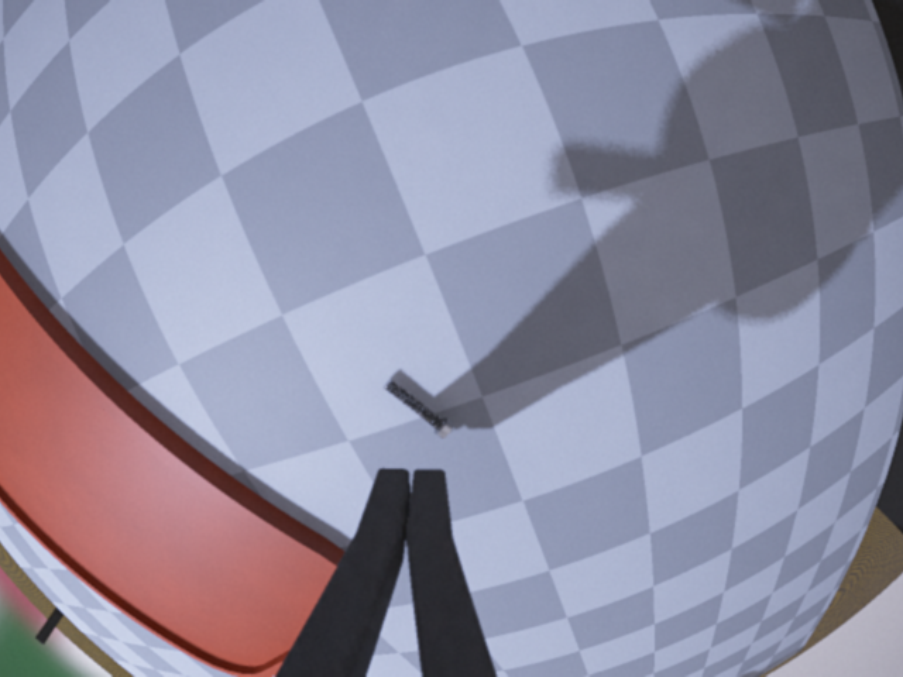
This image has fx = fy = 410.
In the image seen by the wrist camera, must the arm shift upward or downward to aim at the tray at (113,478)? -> down
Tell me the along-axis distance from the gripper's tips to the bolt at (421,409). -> 1.8 centimeters
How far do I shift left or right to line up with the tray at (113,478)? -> left by 14.4 centimeters
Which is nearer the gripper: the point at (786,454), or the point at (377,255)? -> the point at (377,255)
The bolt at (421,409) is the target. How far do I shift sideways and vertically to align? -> right by 0.2 centimeters and up by 1.5 centimeters
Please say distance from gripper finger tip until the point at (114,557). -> 20.9 centimeters
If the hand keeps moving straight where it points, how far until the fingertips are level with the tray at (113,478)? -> 1.7 centimeters
